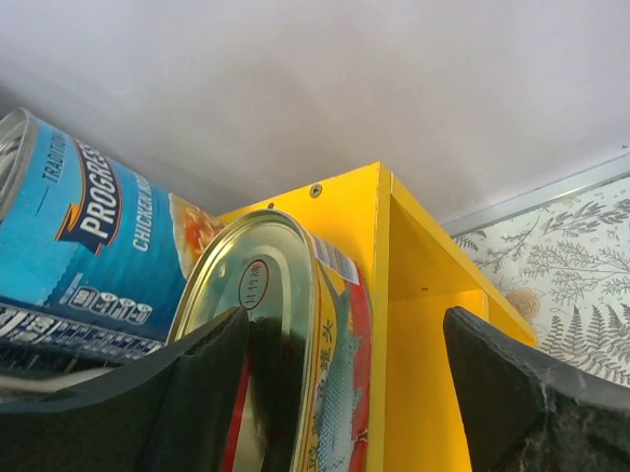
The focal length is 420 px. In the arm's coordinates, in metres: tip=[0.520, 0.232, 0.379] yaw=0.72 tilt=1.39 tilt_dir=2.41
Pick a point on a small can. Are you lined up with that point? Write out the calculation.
Small can: pixel (102, 247)
Where the gripper would land if lowered straight down: (347, 316)
Error right in the picture ~ -0.064 m
Error up in the picture ~ 0.020 m
Picture right, in the arm's axes = (cos(yaw), sin(yaw)) = (cos(0.72), sin(0.72)) = (0.752, 0.659)
Picture up, in the arm's axes = (-sin(yaw), cos(yaw)) = (-0.659, 0.752)
Move = error right * picture right + error up * picture up = -0.064 * (0.752, 0.659) + 0.020 * (-0.659, 0.752) = (-0.061, -0.027) m
Goal = tip + move = (0.520, 0.232) + (-0.061, -0.027) = (0.459, 0.205) m
Distance to move = sqrt((-0.061)**2 + (-0.027)**2) = 0.067 m
Lined up (within 0.02 m)? 0.067 >= 0.02, so no
